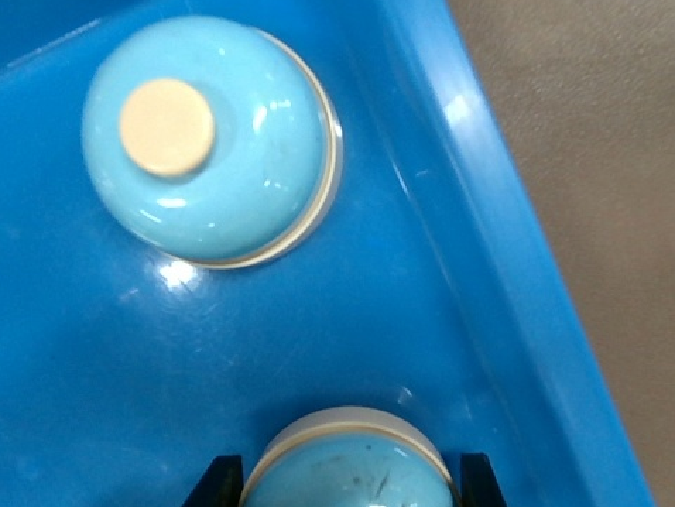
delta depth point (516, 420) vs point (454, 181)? ~0.8in
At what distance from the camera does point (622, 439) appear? ~4.8in
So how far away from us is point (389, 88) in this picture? ~5.5in
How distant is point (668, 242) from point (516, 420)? ~2.7in
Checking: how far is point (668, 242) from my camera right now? ~5.9in
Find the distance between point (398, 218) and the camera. ~6.1in
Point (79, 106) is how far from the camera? ~6.5in
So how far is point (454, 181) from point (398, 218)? ~1.2in
